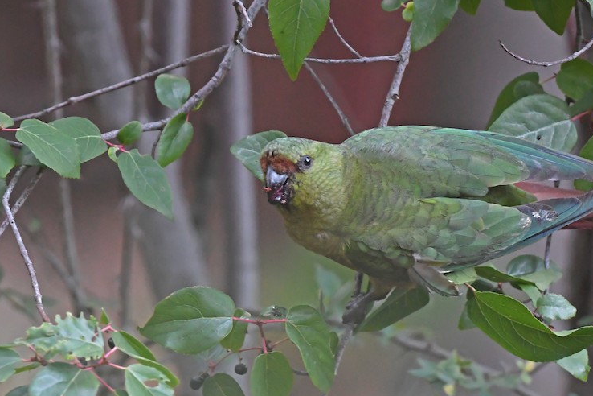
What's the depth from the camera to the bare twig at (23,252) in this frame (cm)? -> 89.3 centimeters
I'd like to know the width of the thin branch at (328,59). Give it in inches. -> 0.2 inches
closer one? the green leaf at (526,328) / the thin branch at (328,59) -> the green leaf
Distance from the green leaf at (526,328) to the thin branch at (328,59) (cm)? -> 28.4 centimeters
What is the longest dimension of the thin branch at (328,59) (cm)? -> 12.9 centimeters
